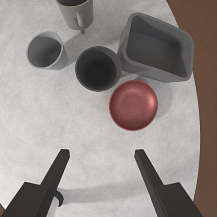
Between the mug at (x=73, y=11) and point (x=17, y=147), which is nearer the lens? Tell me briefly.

The mug at (x=73, y=11) is the nearer one.

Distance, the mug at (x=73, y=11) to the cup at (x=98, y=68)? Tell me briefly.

Roughly 149 mm in a straight line.

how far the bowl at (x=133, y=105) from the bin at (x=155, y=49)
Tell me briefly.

roughly 166 mm

